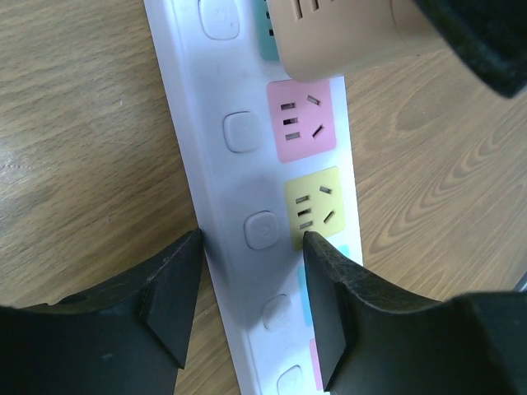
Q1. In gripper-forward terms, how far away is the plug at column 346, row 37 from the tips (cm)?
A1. 0.6

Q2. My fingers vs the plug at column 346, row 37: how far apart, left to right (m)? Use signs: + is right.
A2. 0.027

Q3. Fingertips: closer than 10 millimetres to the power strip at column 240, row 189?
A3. Nope.

